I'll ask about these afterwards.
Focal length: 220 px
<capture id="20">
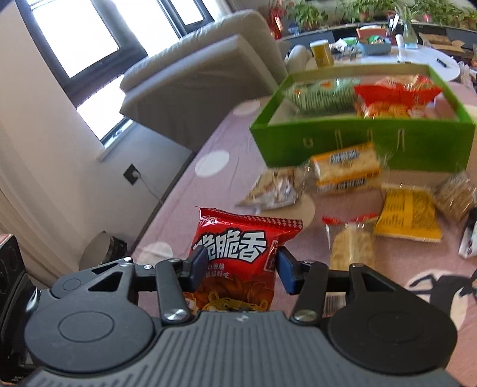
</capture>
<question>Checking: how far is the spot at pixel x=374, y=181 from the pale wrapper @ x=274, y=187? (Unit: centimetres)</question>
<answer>Just about 10.9cm.</answer>
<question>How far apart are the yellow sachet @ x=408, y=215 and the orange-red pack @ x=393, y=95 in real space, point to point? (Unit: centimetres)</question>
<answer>Roughly 15.5cm.</answer>
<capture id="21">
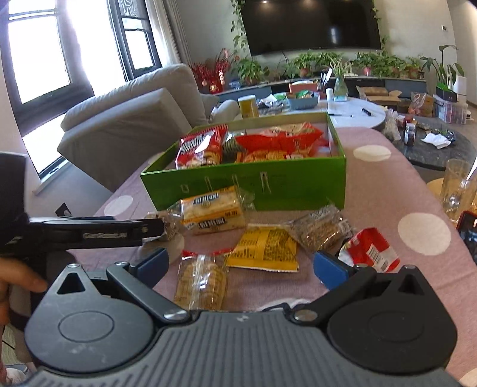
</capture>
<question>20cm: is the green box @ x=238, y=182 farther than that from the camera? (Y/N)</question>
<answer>Y.</answer>
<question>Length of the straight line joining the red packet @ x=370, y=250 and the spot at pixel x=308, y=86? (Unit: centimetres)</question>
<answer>Roughly 119.4cm.</answer>
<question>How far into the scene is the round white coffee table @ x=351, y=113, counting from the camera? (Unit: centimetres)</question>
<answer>It's roughly 82.1cm from the lens.</answer>
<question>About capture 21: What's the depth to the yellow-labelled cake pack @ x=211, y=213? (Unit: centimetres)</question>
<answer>Estimated at 23.0cm.</answer>
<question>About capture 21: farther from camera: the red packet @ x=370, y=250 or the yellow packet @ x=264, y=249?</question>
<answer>That's the yellow packet.</answer>
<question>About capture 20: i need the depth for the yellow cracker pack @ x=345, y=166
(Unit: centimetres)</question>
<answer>18.7cm, roughly.</answer>
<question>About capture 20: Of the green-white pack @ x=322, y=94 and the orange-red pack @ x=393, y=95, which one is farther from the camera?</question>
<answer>The green-white pack.</answer>
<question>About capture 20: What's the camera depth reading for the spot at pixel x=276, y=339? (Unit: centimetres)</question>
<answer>Maybe 4.6cm.</answer>
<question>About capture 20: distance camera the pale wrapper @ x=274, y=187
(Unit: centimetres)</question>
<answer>24.3cm.</answer>
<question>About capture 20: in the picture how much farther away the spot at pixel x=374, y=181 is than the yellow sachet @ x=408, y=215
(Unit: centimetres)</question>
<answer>It's 3.8cm farther away.</answer>
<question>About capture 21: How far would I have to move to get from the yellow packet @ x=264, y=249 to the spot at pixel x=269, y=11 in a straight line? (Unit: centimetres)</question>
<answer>Around 254.6cm.</answer>
